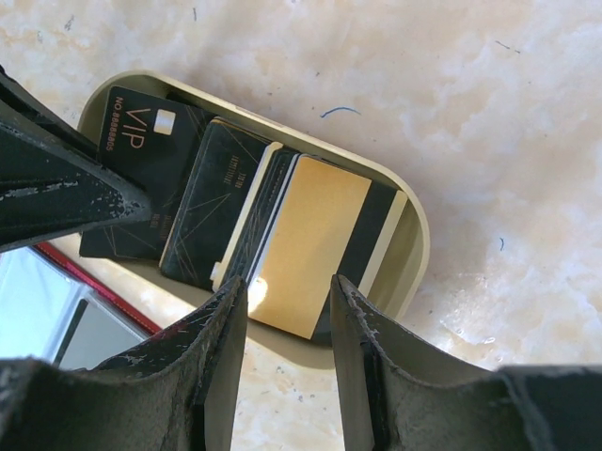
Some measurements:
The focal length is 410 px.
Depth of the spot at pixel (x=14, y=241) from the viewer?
16cm
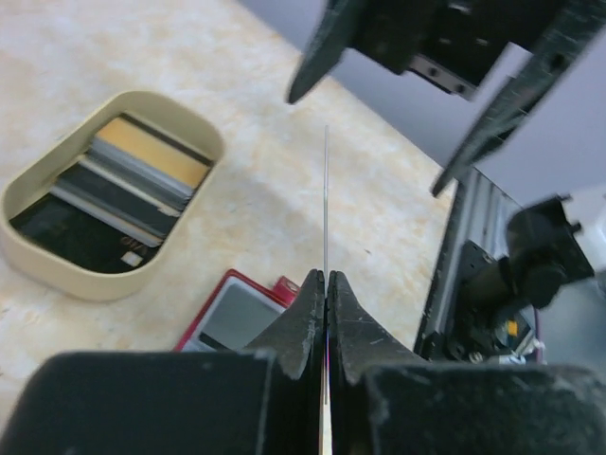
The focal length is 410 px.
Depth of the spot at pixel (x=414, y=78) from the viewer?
67cm
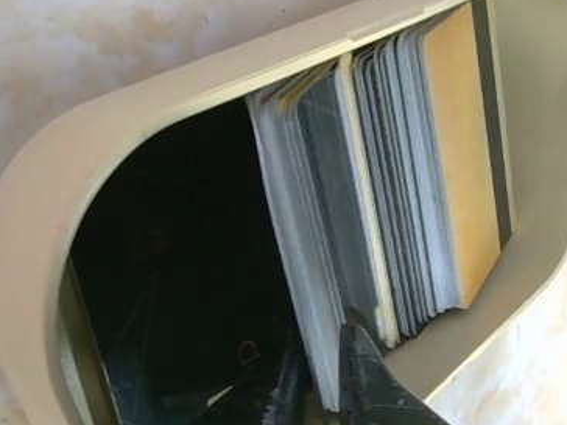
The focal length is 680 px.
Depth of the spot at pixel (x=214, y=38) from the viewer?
17cm
